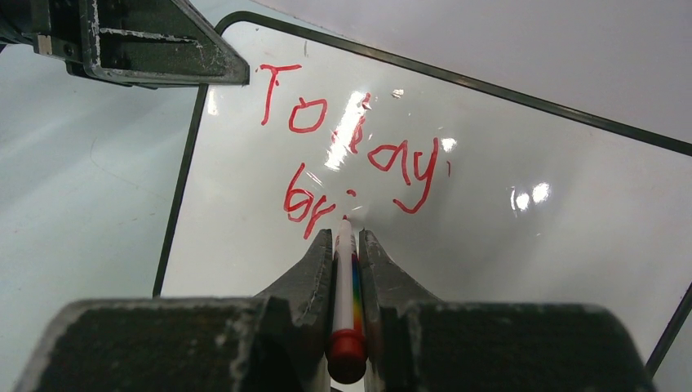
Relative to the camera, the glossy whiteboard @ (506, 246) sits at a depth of 0.193 m.
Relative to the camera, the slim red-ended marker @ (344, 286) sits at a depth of 0.097 m.
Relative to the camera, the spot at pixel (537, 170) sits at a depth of 0.188 m.
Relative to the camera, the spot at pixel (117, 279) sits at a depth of 0.277 m.
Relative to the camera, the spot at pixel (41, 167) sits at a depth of 0.335 m.
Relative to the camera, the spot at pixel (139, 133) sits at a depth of 0.380 m.
